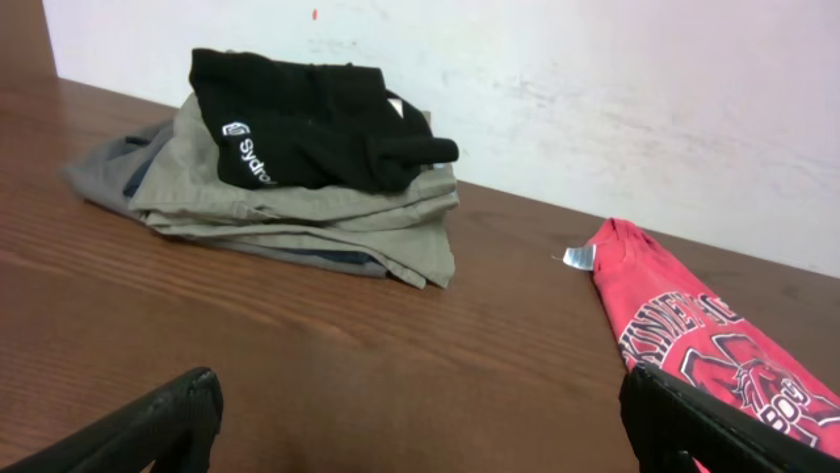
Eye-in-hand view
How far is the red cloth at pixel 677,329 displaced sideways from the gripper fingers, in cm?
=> 24.2 cm right
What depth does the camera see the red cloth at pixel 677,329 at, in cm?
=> 40.1 cm
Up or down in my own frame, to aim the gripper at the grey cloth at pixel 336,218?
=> down
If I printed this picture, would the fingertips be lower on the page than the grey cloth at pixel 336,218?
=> yes
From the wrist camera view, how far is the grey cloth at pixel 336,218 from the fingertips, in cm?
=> 28.3 cm
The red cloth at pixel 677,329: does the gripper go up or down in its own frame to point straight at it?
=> down
